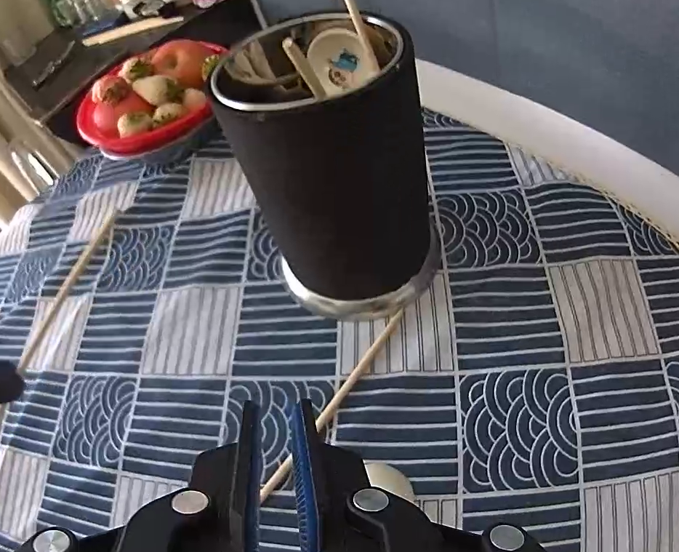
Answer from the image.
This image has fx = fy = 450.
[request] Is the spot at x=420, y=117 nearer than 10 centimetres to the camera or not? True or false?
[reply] false
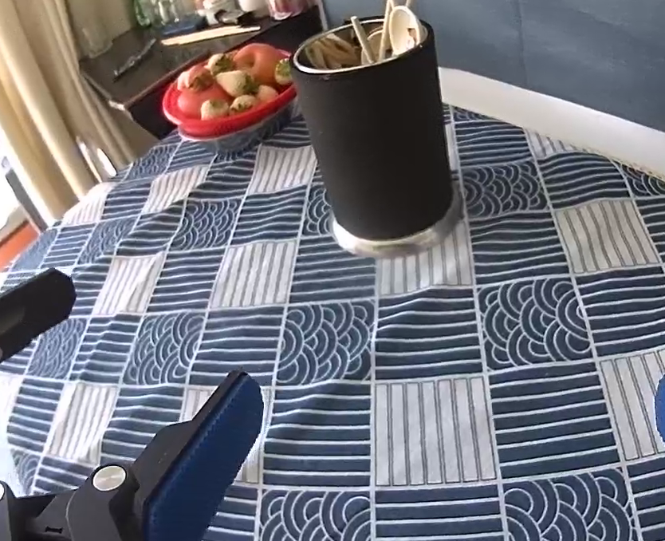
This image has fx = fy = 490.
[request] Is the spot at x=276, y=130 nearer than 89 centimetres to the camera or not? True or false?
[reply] true
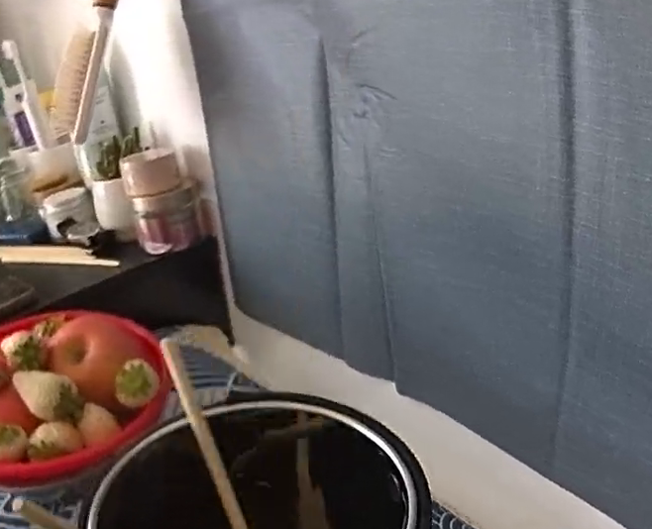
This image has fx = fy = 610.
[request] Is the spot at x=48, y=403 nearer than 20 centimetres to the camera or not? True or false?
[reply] false
